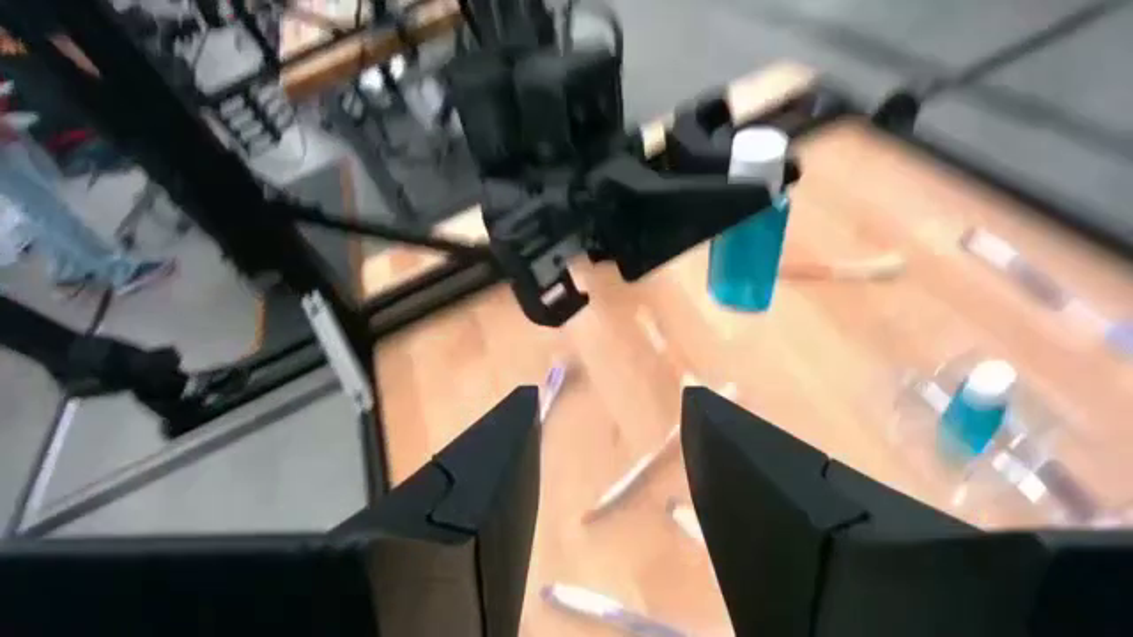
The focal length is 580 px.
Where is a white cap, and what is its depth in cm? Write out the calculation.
Pixel: (762, 142)
Edge pixels: (732, 154), (784, 162)
Size in the image = sqrt((784 - 732)^2 + (162 - 154)^2) = 53 px
Actual size: about 2.3 cm
Depth = focal length * actual size / size in the image = 580 * 2.3 / 53 = 25.2 cm
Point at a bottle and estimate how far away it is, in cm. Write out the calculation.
Pixel: (746, 250)
Edge pixels: (735, 309), (768, 127)
Size in the image = sqrt((768 - 735)^2 + (309 - 127)^2) = 185 px
Actual size: about 8.7 cm
Depth = focal length * actual size / size in the image = 580 * 8.7 / 185 = 27.3 cm
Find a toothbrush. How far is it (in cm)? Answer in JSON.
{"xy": [585, 602], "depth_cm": 45.7}
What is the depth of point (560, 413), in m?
0.59
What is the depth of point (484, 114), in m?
0.31
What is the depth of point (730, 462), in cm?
8.2
